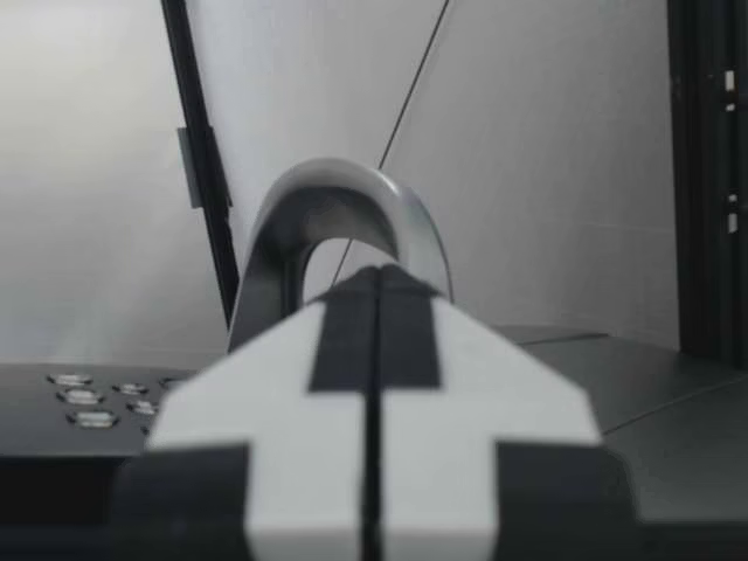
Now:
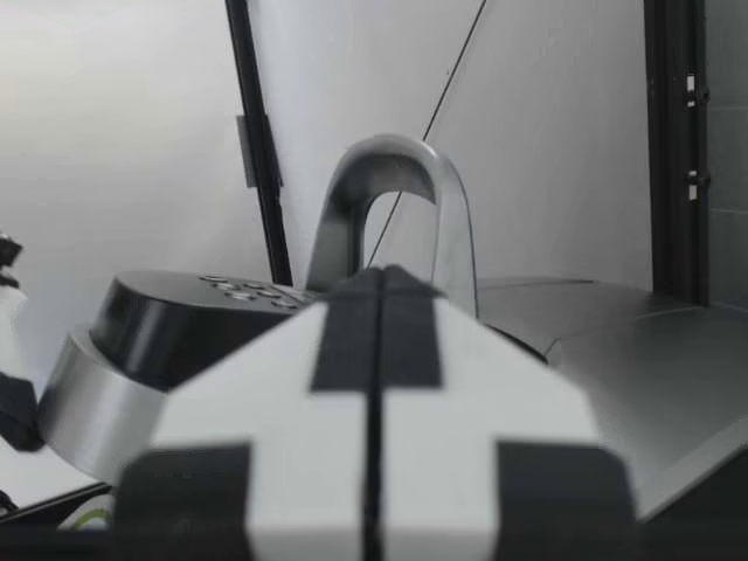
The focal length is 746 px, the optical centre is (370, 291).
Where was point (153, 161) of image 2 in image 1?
[84, 181]
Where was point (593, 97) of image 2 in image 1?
[593, 101]
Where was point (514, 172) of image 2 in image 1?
[496, 193]
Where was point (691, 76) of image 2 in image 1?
[730, 72]
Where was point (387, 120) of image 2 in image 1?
[344, 132]
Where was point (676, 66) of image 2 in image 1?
[710, 59]
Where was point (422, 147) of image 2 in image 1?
[377, 179]
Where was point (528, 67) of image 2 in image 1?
[511, 65]
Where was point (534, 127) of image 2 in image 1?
[519, 139]
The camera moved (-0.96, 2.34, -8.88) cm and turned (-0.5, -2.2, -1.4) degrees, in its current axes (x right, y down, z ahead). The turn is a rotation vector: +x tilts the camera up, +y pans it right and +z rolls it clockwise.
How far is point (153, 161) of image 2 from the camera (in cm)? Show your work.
Same point in image 1: (84, 181)
Lens distortion: small
Corrected for the turn = (84, 181) rotated by (0.5, 2.2, 1.4) degrees = (119, 169)
Parallax in x = 119 - 153 = -34 px
Pixels from centre = 119 - 370 = -251 px
Depth = (focal length * move right - pixels from centre * move ahead) / parallax = (746 * (-0.96) - (-251) * (-8.88)) / (-34) = (-716.16 - 2228.88) / (-34) = -2945.04 / (-34) = 86.6 cm
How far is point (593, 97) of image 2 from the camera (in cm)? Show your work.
Same point in image 1: (593, 101)
Lens distortion: small
Corrected for the turn = (593, 101) rotated by (0.5, 2.2, 1.4) degrees = (630, 98)
Parallax in x = 630 - 593 = 37 px
Pixels from centre = 630 - 370 = 260 px
Depth = (focal length * move right - pixels from centre * move ahead) / parallax = (746 * (-0.96) - 260 * (-8.88)) / 37 = (-716.16 - (-2308.8)) / 37 = 1592.64 / 37 = 43.0 cm
